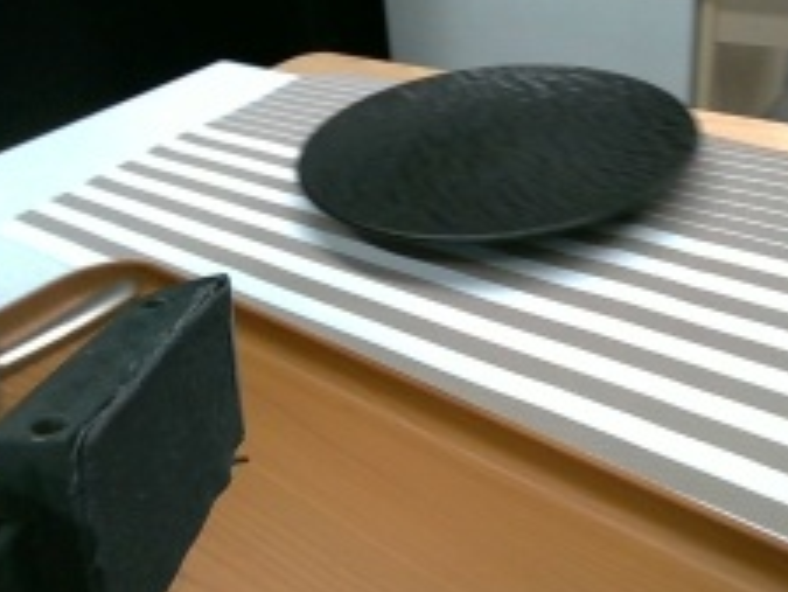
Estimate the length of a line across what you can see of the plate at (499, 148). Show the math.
Actual size ≈ 20.1 cm
Opposite edges: (302, 154), (695, 154)
Size in pixels = 695 - 302 = 393 px
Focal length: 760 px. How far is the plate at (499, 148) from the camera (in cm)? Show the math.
Distance from the camera = focal length × actual size / size in pixels = 760 × 20.1 / 393 = 38.9 cm
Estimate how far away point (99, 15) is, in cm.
107.1
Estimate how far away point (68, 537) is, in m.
0.062
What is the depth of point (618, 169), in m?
0.374
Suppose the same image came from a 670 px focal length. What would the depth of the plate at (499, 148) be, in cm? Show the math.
Distance from the camera = focal length × actual size / size in pixels = 670 × 20.1 / 393 = 34.3 cm
